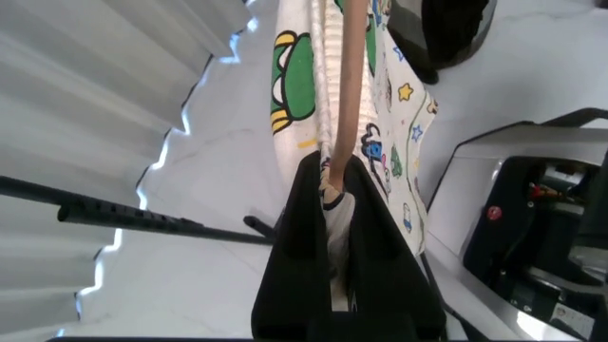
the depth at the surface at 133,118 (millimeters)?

1213

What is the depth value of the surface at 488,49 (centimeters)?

98.7

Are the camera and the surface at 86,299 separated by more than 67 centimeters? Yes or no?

Yes

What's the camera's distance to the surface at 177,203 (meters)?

1.355

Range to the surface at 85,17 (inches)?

34.2

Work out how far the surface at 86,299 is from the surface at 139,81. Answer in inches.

40.1

